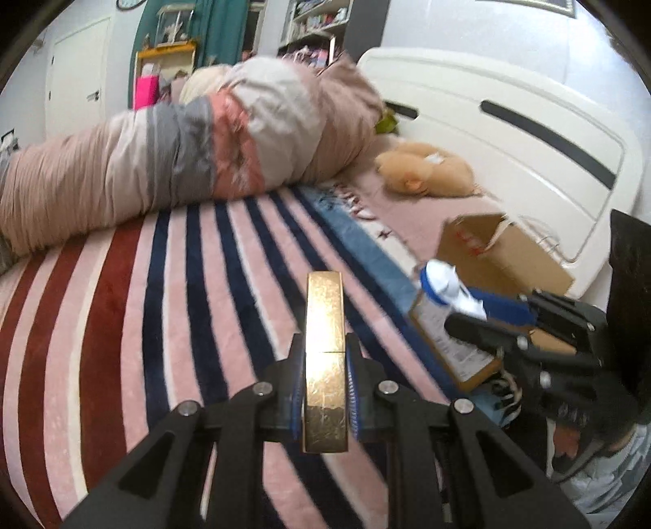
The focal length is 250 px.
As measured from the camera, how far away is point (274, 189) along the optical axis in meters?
0.635

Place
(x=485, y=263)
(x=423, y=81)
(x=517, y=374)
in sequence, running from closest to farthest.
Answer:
(x=517, y=374)
(x=485, y=263)
(x=423, y=81)

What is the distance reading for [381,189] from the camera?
0.607m

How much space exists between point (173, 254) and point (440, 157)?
724mm

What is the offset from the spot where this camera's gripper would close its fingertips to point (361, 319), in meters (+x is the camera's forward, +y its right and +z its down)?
(0.221, 0.054, 0.028)

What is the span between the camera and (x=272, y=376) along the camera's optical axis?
91mm

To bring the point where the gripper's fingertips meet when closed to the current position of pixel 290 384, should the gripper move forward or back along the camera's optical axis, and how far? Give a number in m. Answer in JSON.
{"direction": "back", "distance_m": 0.044}

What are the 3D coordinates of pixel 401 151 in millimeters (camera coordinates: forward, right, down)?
(678, 237, -383)

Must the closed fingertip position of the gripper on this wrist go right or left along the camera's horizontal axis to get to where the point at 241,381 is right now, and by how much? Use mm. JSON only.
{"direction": "left", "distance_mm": 93}

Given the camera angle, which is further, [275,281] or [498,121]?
[498,121]

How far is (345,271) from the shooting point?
42.5 cm

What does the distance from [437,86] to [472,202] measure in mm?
624

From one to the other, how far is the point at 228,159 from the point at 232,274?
0.284 m

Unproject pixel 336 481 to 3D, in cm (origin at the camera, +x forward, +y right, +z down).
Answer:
(18.3, 1.1, 20.2)

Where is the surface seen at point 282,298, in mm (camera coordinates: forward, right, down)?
(355, -61, 34)

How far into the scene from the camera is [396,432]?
0.200 ft

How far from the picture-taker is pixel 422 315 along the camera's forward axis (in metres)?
0.329

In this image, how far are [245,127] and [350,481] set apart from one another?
0.615m

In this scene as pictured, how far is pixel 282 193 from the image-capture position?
24.67 inches

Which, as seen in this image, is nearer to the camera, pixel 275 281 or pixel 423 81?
pixel 275 281

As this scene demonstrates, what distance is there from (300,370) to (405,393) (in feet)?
0.139

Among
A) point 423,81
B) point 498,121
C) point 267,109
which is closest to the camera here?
point 267,109

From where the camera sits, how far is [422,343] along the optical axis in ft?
1.093

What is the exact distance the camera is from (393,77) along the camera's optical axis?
2.957 ft

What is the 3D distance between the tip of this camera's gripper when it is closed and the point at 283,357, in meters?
0.176

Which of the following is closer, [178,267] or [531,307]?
[531,307]

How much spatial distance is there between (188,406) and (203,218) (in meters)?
0.500
